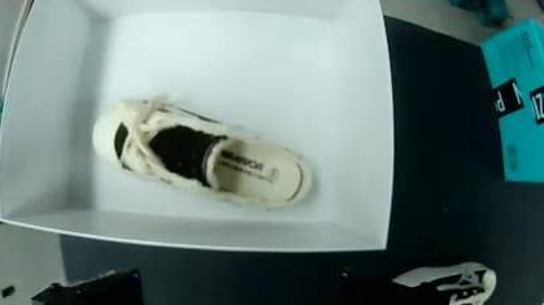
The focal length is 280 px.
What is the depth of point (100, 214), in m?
0.304
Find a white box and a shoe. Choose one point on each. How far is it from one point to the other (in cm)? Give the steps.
White box: pixel (261, 38), depth ≈ 33.9 cm
Shoe: pixel (155, 139), depth ≈ 27.9 cm
Offset in the image plane ≈ 19.1 cm
Depth offset = 33.9 − 27.9 = 6.0 cm
Straight-line distance = √(offset in the image plane² + depth offset²) = √(19.1² + 6.0²) = 20.0 cm
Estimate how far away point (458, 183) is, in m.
0.348
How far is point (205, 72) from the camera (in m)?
0.338
